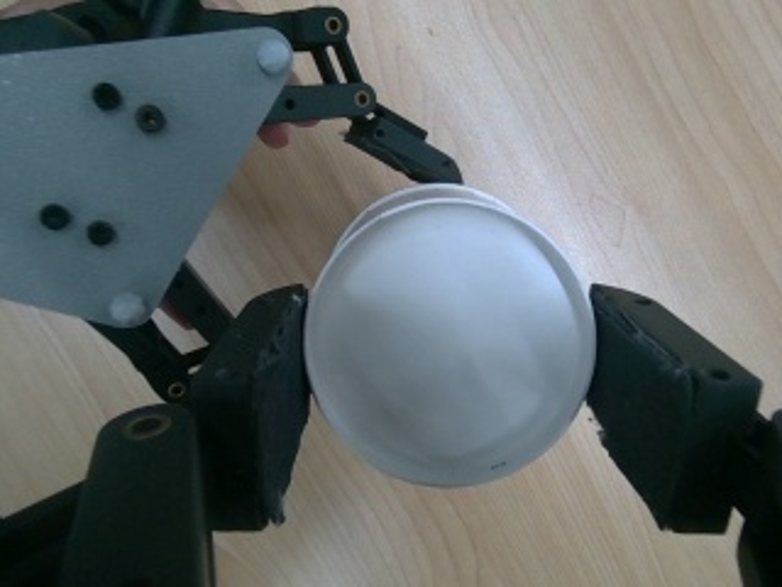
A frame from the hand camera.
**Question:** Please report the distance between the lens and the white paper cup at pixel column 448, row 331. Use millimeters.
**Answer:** 90 millimeters

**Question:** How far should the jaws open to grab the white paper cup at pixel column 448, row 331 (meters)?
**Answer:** 0.050 meters

